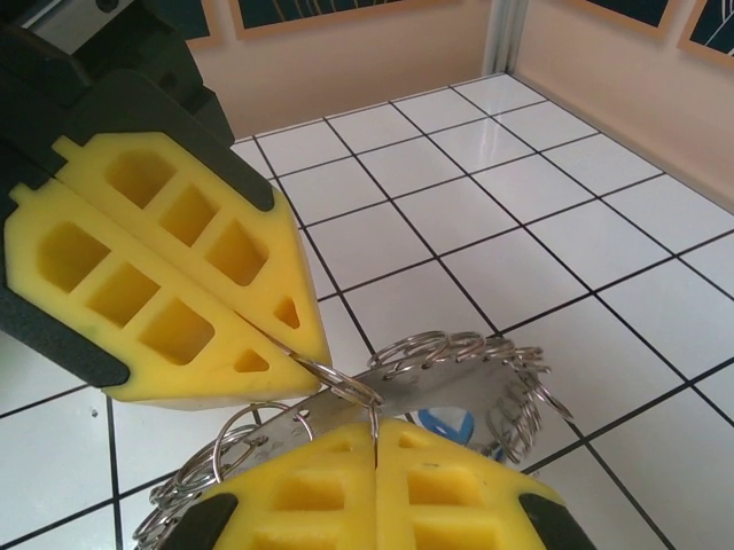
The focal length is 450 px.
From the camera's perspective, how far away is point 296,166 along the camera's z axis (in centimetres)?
54.7

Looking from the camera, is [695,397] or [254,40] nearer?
[695,397]

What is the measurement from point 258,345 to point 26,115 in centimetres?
5.9

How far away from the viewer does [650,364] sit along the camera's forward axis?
1.135 ft

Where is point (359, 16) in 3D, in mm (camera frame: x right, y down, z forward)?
(-10, -357, 610)

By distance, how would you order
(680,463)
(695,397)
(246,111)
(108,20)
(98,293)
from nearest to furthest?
(98,293) → (108,20) → (680,463) → (695,397) → (246,111)

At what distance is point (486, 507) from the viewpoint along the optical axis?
0.061 m

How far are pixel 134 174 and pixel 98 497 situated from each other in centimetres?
29.4

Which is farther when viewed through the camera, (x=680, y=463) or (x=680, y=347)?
(x=680, y=347)

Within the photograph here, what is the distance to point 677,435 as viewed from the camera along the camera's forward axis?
30.8 cm

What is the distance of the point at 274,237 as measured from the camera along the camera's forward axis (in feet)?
0.299

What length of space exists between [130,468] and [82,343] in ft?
0.919

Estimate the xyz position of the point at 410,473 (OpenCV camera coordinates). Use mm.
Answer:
(7, 30, 69)

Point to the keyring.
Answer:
(372, 397)

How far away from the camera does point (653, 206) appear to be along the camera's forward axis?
1.542 feet

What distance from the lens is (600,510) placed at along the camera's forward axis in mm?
278

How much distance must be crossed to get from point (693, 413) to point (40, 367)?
50.0cm

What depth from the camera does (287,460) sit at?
0.074m
